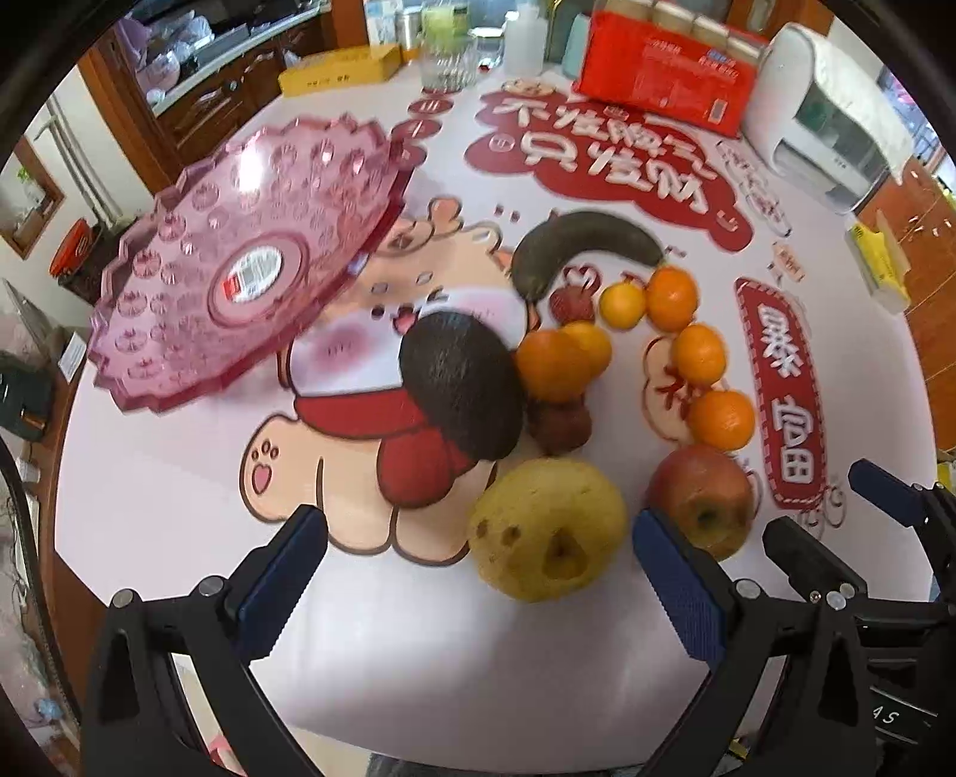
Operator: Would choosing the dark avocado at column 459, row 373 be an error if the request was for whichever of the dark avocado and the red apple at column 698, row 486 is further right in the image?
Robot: yes
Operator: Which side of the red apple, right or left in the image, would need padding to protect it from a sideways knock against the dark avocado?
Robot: left
